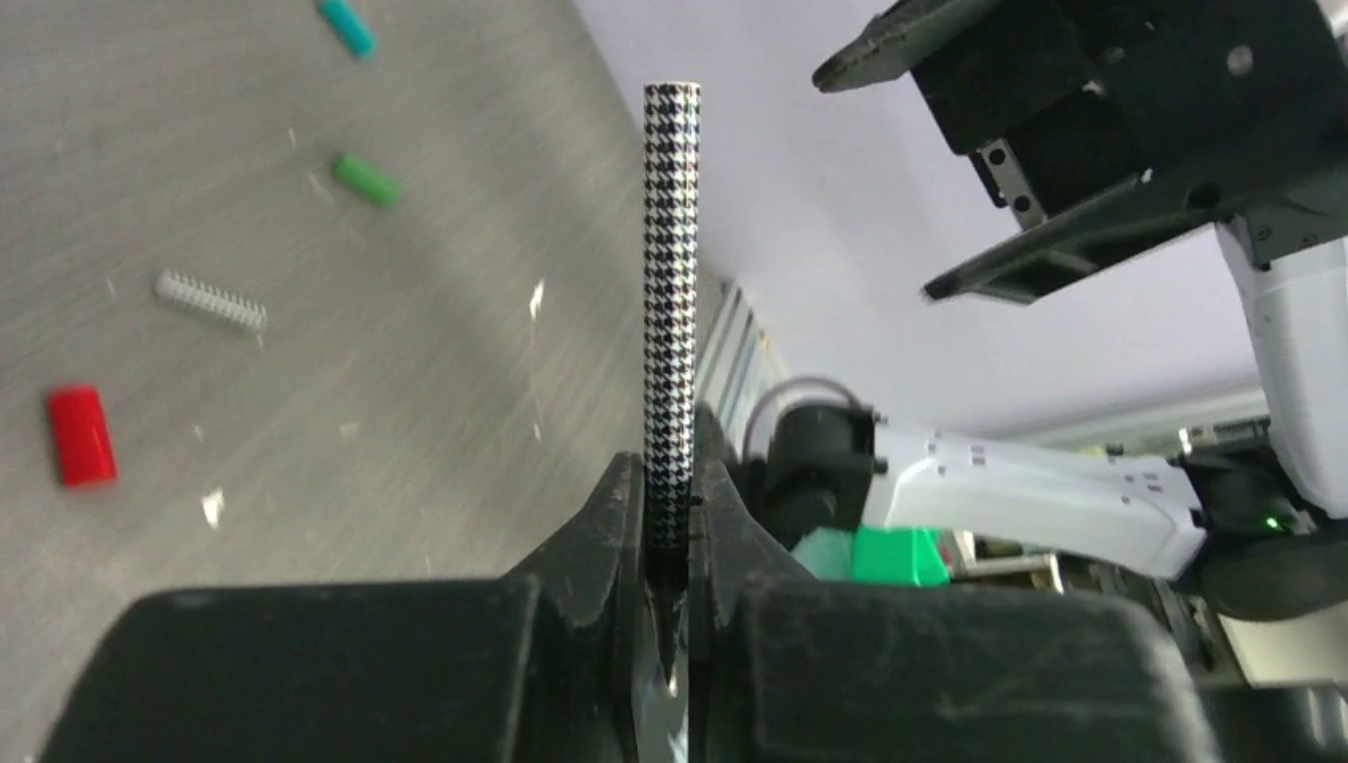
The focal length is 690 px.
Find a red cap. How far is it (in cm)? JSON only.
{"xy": [81, 437], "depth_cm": 20.5}
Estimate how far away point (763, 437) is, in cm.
69.6
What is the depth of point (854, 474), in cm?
43.8
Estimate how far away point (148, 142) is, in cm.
25.2
